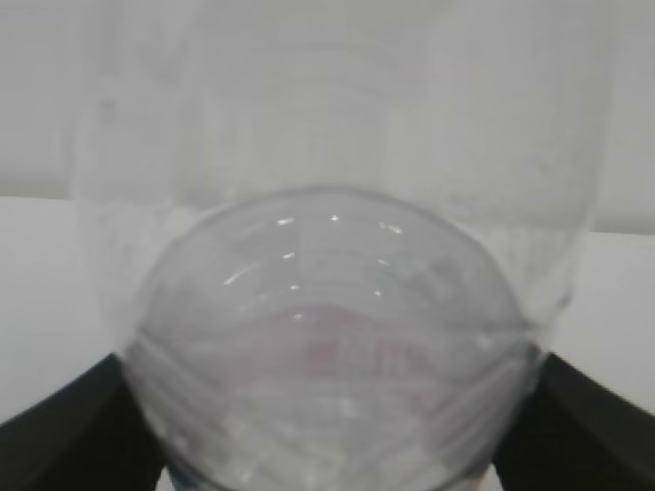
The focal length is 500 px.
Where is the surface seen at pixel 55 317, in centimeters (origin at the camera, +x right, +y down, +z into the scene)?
(-12.7, 4.2, 23.6)

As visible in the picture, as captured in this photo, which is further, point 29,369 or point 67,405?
point 29,369

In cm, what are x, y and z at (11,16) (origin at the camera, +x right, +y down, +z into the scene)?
(-15.3, -10.1, 24.2)

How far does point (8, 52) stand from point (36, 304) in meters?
0.127

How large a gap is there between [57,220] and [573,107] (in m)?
0.287

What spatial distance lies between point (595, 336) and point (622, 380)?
23mm

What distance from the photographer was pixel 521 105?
0.870 ft

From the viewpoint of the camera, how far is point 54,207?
0.298 m

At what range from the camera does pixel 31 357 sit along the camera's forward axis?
219 mm

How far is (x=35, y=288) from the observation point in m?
0.249

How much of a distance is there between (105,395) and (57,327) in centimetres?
17.3

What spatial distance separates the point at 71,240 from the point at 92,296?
4.7 cm

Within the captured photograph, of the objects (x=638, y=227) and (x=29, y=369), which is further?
(x=638, y=227)

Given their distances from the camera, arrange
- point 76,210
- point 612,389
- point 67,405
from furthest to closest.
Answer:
point 76,210 → point 612,389 → point 67,405

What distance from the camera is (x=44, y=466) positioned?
6.5 centimetres

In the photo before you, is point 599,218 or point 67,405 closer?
point 67,405

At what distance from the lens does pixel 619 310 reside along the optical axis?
243mm

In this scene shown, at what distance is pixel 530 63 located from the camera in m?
0.250

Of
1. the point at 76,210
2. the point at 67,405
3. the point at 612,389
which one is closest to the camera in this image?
the point at 67,405

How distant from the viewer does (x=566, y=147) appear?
0.276 m

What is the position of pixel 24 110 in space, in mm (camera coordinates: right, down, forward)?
(-168, -64, 278)

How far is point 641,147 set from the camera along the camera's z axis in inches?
10.43

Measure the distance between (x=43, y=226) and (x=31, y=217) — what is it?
0.043ft
